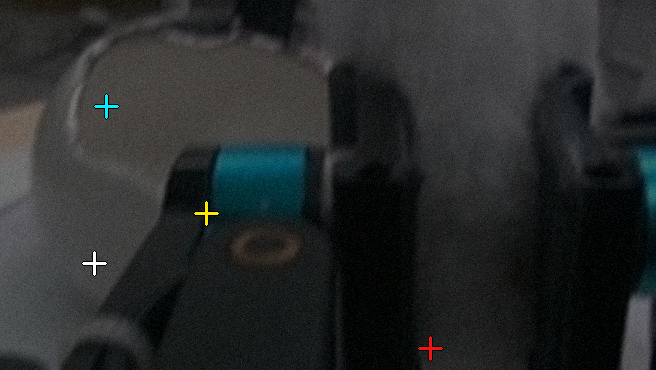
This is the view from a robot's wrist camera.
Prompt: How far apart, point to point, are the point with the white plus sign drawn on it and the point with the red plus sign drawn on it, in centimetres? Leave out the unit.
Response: 21.1

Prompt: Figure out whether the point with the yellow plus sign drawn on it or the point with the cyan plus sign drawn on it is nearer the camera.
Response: point with the yellow plus sign drawn on it

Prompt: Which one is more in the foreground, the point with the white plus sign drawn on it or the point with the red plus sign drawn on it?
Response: point with the red plus sign drawn on it

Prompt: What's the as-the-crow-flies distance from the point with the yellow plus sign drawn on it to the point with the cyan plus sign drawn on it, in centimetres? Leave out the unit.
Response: 23.8

